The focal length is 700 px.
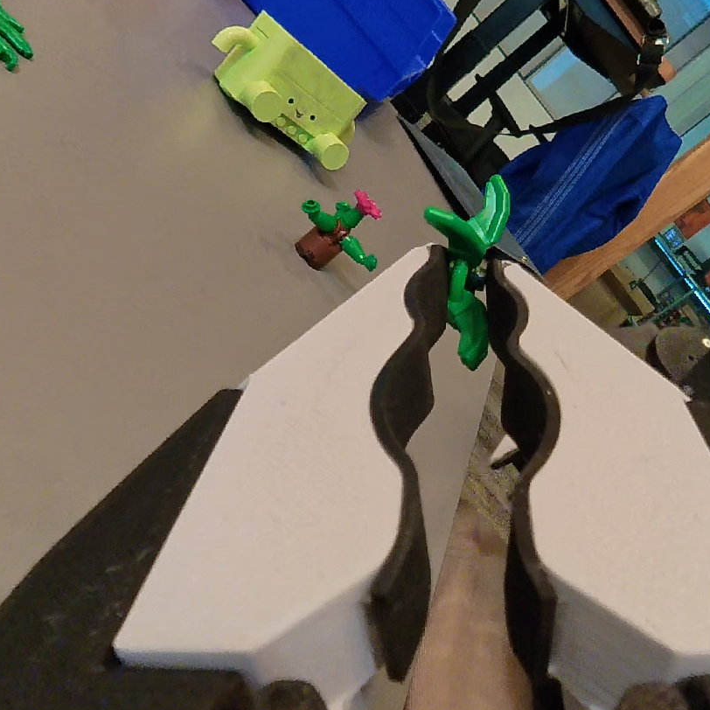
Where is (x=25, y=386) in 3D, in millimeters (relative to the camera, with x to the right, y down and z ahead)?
(-66, 6, 164)

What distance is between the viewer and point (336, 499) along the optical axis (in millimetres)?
82

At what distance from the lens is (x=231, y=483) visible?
0.281ft

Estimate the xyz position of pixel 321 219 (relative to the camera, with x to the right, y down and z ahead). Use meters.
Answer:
(-0.010, -0.056, 0.297)

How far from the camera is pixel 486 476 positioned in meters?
0.324

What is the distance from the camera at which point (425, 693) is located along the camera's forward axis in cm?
21.6

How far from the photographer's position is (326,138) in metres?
0.374

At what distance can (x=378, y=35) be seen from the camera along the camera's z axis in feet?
1.598

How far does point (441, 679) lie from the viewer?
223 mm

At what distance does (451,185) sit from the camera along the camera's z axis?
622mm

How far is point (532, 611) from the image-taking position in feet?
0.240

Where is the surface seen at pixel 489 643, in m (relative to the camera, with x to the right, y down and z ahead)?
(0.050, 0.102, 0.249)
